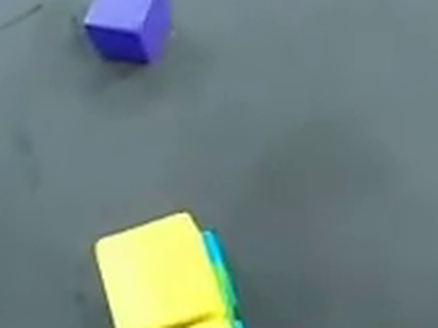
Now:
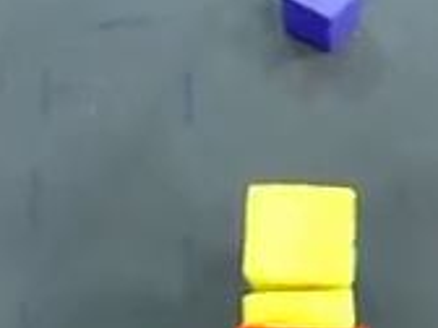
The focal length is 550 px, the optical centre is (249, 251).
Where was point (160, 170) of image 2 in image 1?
[27, 238]
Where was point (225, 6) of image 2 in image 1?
[38, 52]
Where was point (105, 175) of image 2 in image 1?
out of view
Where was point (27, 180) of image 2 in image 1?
out of view
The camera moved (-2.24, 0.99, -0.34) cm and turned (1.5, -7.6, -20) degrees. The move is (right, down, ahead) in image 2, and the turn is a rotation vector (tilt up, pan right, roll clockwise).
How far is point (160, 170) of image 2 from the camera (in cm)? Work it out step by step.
In image 1: (27, 238)
Lens distortion: too large to triangulate
Depth by eye ≈ 26.8 cm
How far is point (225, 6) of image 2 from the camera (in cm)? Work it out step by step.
In image 1: (38, 52)
Lens distortion: too large to triangulate
Depth by eye ≈ 28.9 cm
